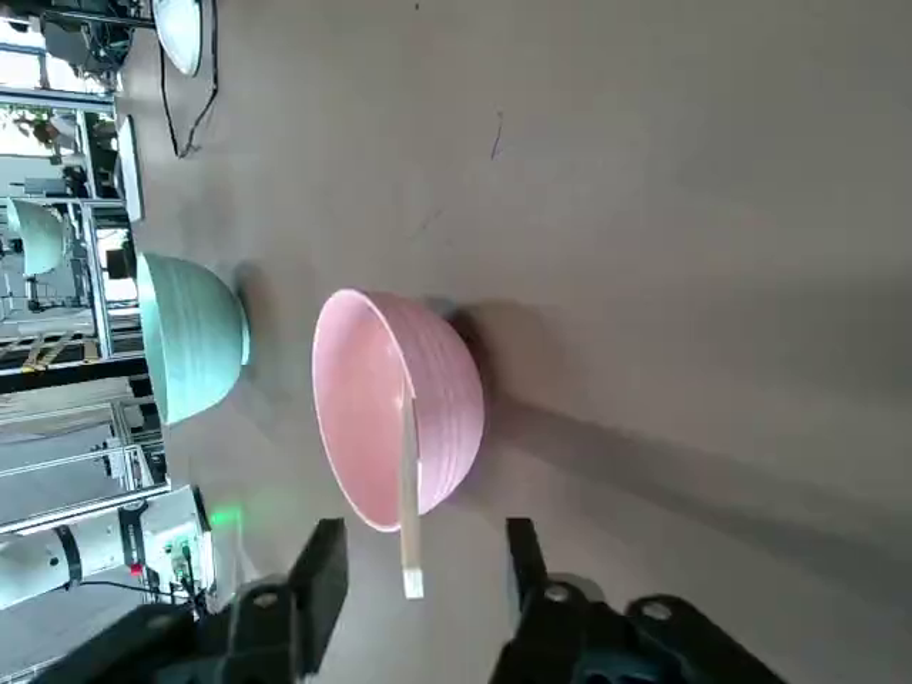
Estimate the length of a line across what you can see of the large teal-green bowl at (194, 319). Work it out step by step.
True span: about 16.6 cm
Edges: (183, 259), (208, 407)
Span in the image = sqrt((208 - 183)^2 + (407 - 259)^2) = 150 px
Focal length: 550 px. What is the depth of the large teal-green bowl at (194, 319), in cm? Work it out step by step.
Distance from the camera = focal length * true span / span in the image = 550 * 16.6 / 150 = 60.9 cm
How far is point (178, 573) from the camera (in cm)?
110.5
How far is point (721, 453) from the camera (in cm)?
17.8
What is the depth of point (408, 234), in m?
0.32
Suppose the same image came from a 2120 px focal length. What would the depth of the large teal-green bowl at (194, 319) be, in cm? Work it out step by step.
Distance from the camera = focal length * true span / span in the image = 2120 * 16.6 / 150 = 234.6 cm
